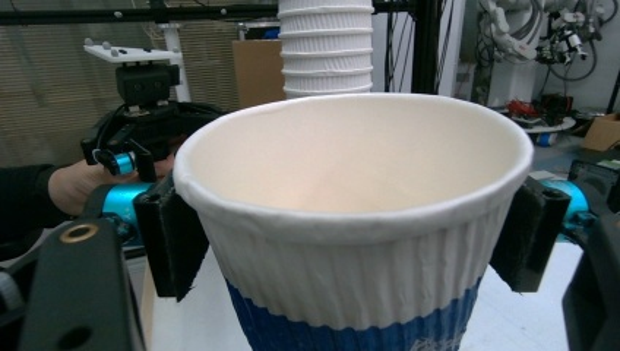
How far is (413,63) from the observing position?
1431 mm

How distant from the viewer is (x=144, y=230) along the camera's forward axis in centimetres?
7.7

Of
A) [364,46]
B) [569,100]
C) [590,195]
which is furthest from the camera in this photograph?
[569,100]

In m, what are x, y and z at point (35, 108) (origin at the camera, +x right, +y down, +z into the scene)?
(-1.661, -0.399, 1.909)

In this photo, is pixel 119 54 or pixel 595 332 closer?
pixel 595 332

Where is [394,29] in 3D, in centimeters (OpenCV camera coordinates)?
(35.6, -61.4, 134.2)

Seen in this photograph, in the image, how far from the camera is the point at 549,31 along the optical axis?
2.649 meters

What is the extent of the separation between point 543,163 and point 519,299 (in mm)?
2397

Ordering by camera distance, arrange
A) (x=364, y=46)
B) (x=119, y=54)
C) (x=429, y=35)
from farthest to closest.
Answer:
(x=429, y=35), (x=119, y=54), (x=364, y=46)

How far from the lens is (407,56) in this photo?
1414 mm

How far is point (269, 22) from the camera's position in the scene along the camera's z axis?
6.729 ft

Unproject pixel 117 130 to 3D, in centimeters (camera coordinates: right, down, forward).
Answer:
(-17.2, -3.9, 28.2)

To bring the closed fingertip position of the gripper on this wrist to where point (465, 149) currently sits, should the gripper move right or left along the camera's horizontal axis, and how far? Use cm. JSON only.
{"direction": "right", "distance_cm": 3.6}

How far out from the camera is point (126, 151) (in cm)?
24.5

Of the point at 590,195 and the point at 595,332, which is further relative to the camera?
the point at 590,195

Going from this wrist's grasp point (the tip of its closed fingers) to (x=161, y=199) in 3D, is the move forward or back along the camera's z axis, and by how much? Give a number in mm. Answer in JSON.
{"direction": "back", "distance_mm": 37}

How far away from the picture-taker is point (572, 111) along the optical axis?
2.793m

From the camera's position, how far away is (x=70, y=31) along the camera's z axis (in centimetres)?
184.3

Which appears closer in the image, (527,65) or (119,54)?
(119,54)

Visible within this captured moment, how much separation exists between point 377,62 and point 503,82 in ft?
5.403

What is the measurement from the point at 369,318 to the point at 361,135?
0.188ft

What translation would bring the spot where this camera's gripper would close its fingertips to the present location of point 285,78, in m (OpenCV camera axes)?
(-0.029, -0.088, 0.157)

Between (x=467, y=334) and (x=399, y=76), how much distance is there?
1287 millimetres

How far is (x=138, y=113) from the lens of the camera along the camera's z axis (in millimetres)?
291

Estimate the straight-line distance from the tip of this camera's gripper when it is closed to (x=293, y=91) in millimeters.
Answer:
169

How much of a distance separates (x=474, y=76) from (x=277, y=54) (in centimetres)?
204.8

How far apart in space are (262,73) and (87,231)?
6.375 feet
